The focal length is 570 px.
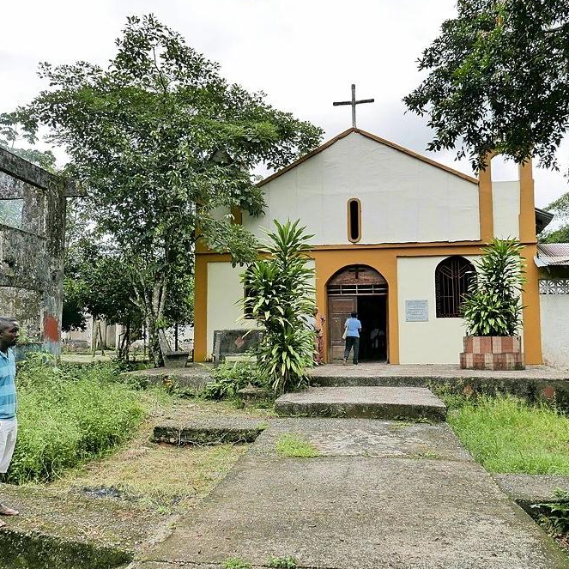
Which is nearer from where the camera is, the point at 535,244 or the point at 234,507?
the point at 234,507

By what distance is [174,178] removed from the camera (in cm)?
1164

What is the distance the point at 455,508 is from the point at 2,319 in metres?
3.07

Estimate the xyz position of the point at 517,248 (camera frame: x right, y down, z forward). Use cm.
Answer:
(437, -67, 1065)

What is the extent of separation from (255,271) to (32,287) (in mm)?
4081

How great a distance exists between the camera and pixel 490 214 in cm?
1351

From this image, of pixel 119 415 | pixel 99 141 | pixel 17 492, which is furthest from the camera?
pixel 99 141

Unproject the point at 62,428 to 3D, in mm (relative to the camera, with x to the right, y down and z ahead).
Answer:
(-2080, 1349, 5316)

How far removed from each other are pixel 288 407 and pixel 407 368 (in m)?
5.00

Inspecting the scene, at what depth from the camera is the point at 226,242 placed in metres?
12.4

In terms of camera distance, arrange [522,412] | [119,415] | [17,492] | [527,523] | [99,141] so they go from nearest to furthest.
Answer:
[527,523], [17,492], [119,415], [522,412], [99,141]

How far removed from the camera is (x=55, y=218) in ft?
35.0

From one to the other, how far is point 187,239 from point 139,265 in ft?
4.70

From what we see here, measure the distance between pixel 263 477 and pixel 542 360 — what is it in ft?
36.0

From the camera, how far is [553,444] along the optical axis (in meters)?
6.07

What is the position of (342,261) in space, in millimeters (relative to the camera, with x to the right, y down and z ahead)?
(1435, -578, 14199)

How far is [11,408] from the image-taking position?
373 centimetres

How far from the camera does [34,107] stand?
42.0 feet

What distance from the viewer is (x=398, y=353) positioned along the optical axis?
44.6 ft

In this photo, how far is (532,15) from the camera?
5351mm

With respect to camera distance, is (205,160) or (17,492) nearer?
(17,492)

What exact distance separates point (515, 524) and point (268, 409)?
5.30 meters

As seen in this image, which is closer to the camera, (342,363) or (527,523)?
(527,523)
